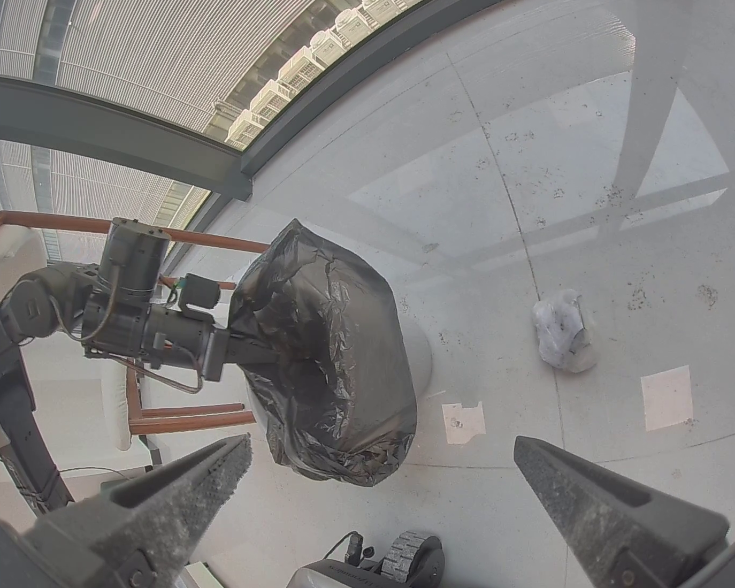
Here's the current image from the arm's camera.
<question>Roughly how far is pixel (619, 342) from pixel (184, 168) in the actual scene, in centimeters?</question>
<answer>About 117.4 centimeters, straight-line.</answer>
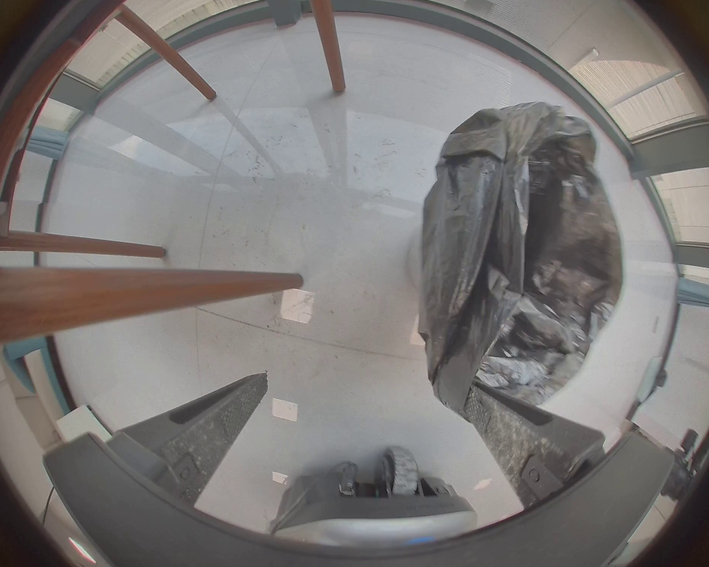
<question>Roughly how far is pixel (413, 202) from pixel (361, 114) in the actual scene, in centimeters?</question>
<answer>About 22.7 centimeters, straight-line.</answer>
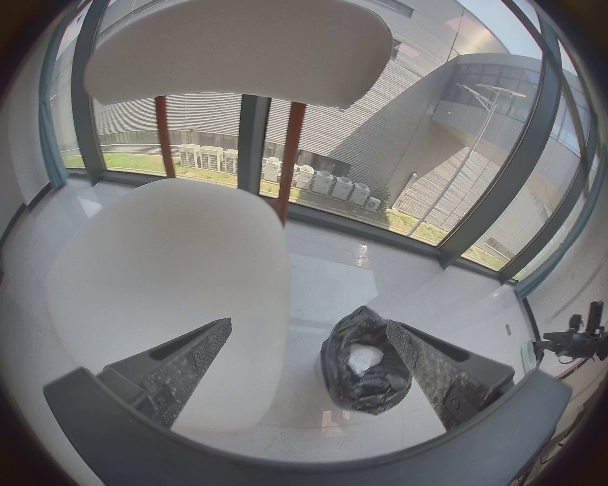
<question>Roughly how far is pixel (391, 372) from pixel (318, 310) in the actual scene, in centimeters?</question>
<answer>About 37.6 centimeters, straight-line.</answer>
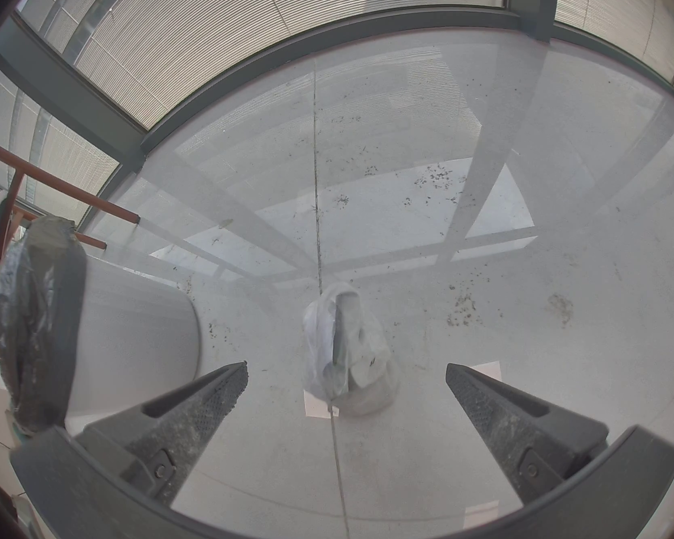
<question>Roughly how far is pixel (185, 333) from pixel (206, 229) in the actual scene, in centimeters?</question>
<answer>About 18.5 centimeters, straight-line.</answer>
